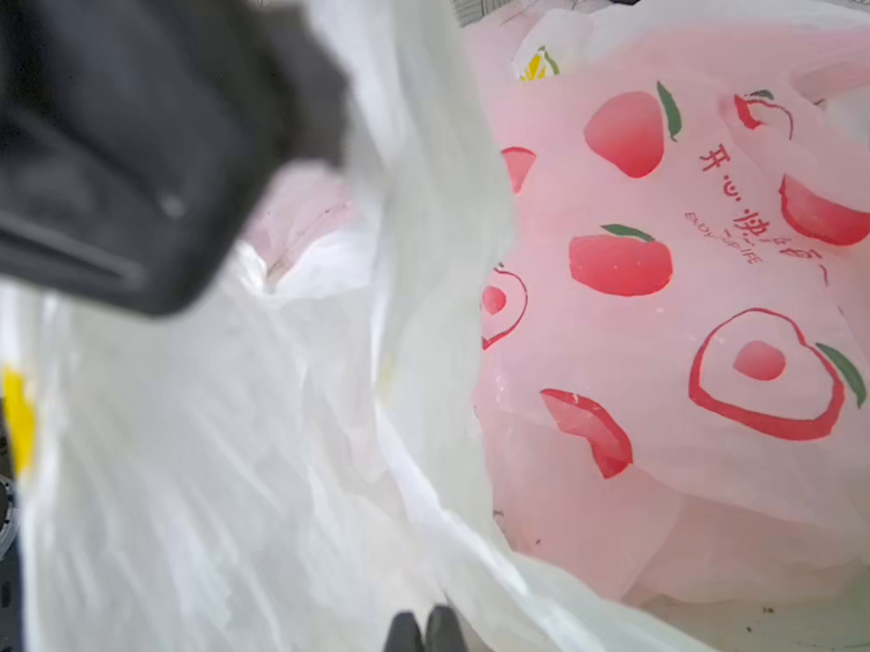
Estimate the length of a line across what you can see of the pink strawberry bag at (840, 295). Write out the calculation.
Actual size ≈ 30.9 cm
Edge pixels: (831, 32), (850, 574)
Apparent size = √((850 − 831)² + (574 − 32)²) = 542 px
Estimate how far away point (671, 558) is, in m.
0.272
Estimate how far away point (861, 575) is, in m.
0.295
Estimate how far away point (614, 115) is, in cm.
37.6
